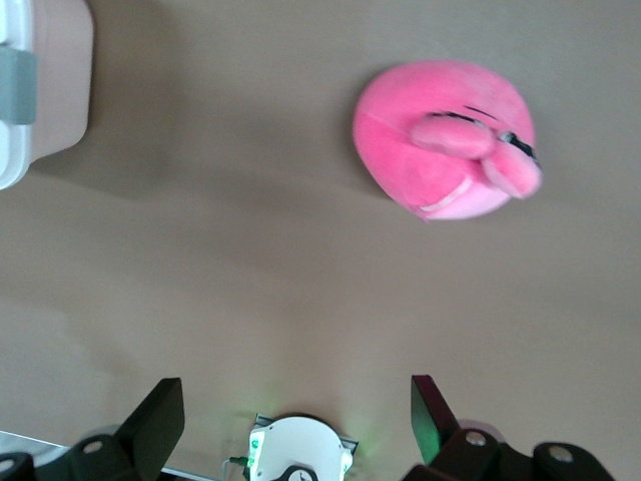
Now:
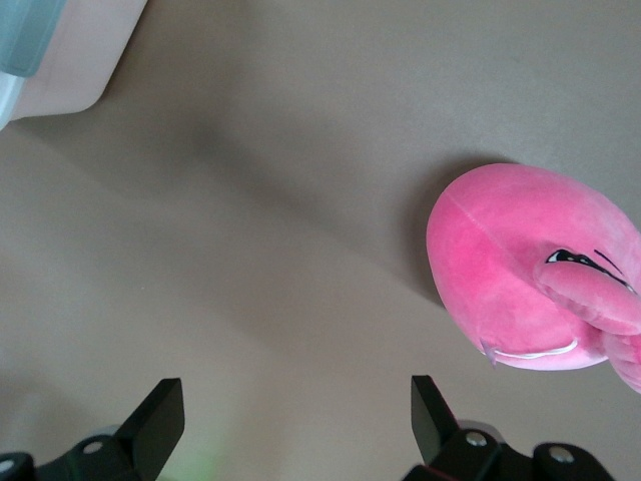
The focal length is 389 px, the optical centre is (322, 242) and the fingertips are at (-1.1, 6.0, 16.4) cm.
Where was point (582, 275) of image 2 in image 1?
[434, 123]
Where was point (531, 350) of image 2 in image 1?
[442, 196]
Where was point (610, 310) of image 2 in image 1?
[453, 139]
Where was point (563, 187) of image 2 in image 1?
[432, 68]
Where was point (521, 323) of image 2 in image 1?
[427, 179]
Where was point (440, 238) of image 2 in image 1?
[359, 140]
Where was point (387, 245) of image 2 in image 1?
[336, 164]
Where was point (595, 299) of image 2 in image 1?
[442, 136]
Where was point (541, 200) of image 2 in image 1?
[415, 83]
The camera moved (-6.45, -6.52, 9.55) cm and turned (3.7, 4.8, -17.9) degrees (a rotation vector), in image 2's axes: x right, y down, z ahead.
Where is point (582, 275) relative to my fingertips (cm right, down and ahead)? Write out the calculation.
Same point in image 1: (434, 123)
Lens distortion: small
Without the rotation = (434, 123) rotated by (-3.7, -4.8, 17.9) degrees = (425, 185)
Disparity in x = 425 - 582 = -157 px
Pixels from centre = 425 - 322 = 103 px
Depth = (focal length * move right - pixels from centre * move ahead) / disparity = (389 * (-6.45) - 103 * 9.55) / (-157) = (-2509.05 - 983.65) / (-157) = -3492.7 / (-157) = 22.2 cm
Right of the camera: about 15.0 cm
Down from the camera: about 1.9 cm
From the fingertips = (right, down, depth) - fingertips = (15.0, 1.9, 22.2) - (-1.1, 6.0, 16.4) = (16.1, -4.1, 5.8) cm
Between the fingers? no
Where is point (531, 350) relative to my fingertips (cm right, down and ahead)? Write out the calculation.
Same point in image 1: (442, 196)
Lens distortion: small
Without the rotation = (442, 196) rotated by (-3.7, -4.8, 17.9) degrees = (412, 255)
Disparity in x = 412 - 531 = -119 px
Pixels from centre = 412 - 322 = 90 px
Depth = (focal length * move right - pixels from centre * move ahead) / disparity = (389 * (-6.45) - 90 * 9.55) / (-119) = (-2509.05 - 859.5) / (-119) = -3368.55 / (-119) = 28.3 cm
Right of the camera: about 15.3 cm
Down from the camera: about 8.0 cm
From the fingertips = (right, down, depth) - fingertips = (15.3, 8.0, 28.3) - (-1.1, 6.0, 16.4) = (16.4, 2.0, 11.9) cm
Between the fingers? no
